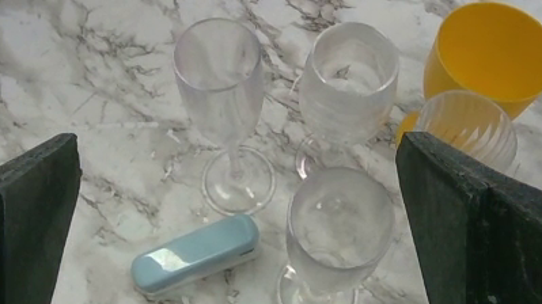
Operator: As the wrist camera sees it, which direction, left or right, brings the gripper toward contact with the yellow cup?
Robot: right
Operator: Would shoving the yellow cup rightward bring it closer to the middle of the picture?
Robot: no
